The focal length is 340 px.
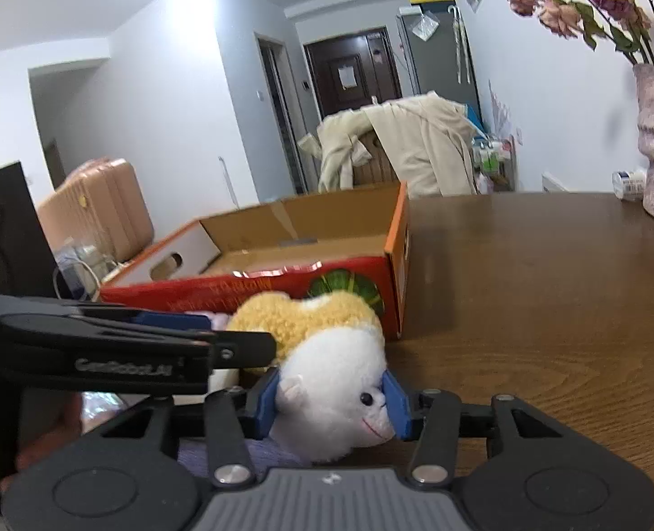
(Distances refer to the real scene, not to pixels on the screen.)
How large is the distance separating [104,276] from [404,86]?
14.648ft

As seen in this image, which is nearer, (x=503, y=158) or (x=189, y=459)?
(x=189, y=459)

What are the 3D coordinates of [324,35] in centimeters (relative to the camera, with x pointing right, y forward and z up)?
(-4.8, 390.2, 322.6)

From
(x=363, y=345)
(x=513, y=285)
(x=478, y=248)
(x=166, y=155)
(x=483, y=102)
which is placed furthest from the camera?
(x=166, y=155)

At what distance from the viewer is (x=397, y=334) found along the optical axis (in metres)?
0.24

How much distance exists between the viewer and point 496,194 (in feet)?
1.71

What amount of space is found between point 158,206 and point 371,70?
126.72 inches

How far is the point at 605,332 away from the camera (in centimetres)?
18.5

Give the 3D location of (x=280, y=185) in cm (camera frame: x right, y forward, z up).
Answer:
(-46.8, 334.6, 82.3)

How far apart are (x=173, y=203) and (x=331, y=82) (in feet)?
9.00

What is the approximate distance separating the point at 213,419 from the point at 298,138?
4.24 meters

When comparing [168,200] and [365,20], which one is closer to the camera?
[168,200]

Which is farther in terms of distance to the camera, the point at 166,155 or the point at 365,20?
the point at 365,20

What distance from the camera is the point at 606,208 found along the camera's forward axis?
386 millimetres

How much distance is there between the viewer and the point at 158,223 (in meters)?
3.26

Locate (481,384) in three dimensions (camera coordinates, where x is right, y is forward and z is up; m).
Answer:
(0.098, 0.186, -0.073)

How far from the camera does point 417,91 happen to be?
255.0 cm

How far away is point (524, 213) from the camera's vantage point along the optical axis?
16.71 inches

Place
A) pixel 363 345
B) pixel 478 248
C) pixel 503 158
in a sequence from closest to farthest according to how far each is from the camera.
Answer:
pixel 363 345
pixel 478 248
pixel 503 158

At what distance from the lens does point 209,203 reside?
3003mm

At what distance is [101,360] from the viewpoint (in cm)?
8.8

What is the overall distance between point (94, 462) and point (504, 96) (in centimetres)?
211.4

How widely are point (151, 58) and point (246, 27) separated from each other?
99.6cm
